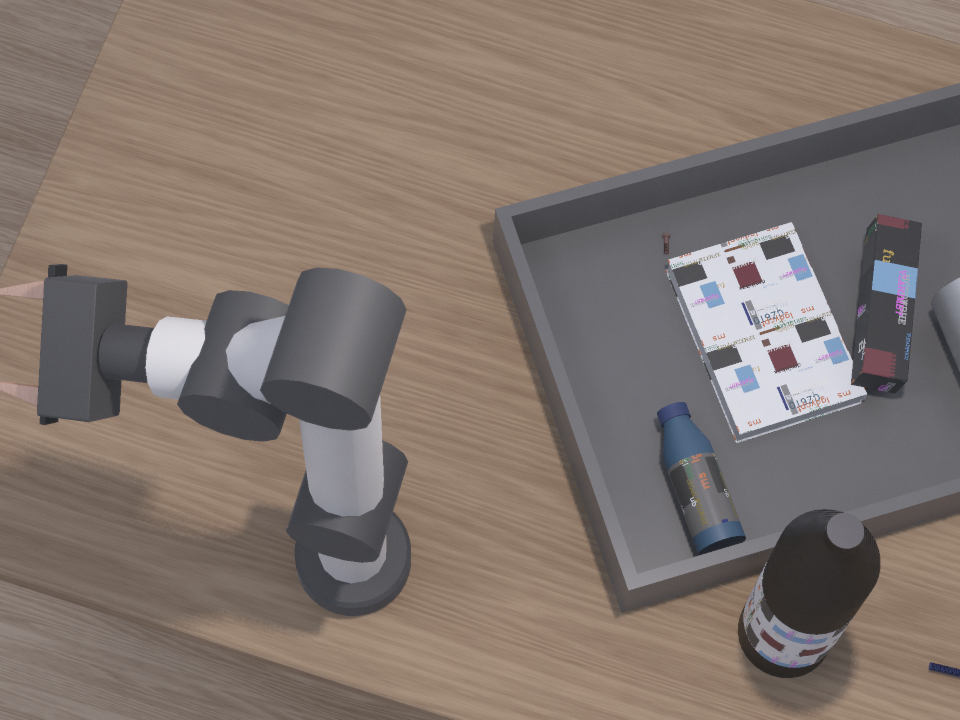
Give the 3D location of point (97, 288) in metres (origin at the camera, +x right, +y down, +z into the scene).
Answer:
(-0.296, -0.055, 1.671)

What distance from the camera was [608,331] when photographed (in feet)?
6.974

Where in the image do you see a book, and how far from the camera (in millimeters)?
(764, 332), 2102 millimeters

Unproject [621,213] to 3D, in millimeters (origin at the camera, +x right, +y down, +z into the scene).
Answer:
(142, -147, 2165)

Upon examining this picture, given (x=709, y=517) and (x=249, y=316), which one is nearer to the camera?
(x=249, y=316)

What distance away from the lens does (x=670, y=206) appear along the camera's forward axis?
7.149 ft

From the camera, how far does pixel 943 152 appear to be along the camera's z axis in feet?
7.252

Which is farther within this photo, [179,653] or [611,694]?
[179,653]

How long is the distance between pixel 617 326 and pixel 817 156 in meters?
0.275

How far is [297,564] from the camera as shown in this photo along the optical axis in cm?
199.7

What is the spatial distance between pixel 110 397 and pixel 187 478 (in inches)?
14.06

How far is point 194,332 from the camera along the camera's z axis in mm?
1656

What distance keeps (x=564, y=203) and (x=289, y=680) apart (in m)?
0.867

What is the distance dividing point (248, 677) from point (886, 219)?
1.046 m

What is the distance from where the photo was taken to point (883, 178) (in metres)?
2.197

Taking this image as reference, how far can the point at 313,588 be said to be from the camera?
1987mm

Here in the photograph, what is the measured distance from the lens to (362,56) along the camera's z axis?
88.13 inches

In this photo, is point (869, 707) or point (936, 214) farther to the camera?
point (936, 214)
